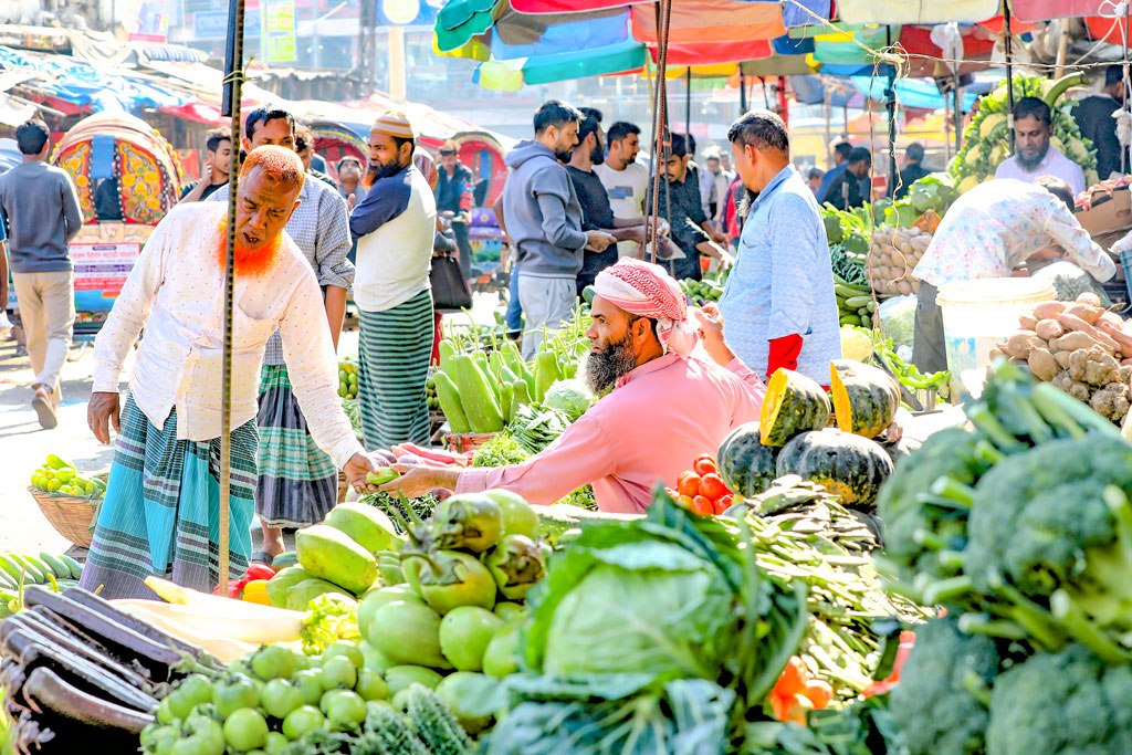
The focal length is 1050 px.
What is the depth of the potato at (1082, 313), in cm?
369.1
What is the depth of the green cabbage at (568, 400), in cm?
474.6
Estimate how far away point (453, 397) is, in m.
5.398
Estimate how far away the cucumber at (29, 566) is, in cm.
405.9
